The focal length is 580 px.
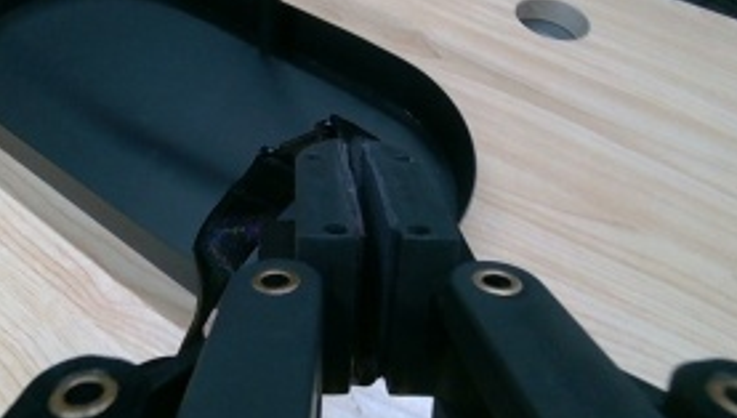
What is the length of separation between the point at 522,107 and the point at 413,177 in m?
0.26

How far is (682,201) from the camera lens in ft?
1.01

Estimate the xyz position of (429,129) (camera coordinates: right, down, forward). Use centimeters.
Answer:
(3.1, -4.2, 30.4)

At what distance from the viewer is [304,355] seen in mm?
61

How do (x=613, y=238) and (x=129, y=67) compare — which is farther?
(x=129, y=67)

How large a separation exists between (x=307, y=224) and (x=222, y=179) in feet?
0.65

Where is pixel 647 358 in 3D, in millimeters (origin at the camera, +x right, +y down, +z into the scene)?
(111, 59, 249)

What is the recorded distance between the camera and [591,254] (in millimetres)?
277

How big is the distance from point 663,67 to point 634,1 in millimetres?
76

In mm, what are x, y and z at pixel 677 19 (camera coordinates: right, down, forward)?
(212, -132, 416)

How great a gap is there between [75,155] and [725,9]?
6.202 ft

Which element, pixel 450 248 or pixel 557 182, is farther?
pixel 557 182

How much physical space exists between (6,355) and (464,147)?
0.685 ft

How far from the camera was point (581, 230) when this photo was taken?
285 mm

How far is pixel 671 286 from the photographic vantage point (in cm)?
27.3

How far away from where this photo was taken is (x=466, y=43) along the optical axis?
36.6 cm

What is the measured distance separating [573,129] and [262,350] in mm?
301

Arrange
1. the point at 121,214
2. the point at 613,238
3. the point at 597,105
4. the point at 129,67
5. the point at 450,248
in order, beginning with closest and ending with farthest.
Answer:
the point at 450,248
the point at 121,214
the point at 613,238
the point at 129,67
the point at 597,105

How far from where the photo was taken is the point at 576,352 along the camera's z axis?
0.06m

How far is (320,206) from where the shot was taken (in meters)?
0.09

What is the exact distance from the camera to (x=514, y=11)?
397 mm

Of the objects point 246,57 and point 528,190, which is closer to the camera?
point 528,190

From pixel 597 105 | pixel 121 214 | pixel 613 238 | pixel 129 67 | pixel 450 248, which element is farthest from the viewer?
pixel 597 105
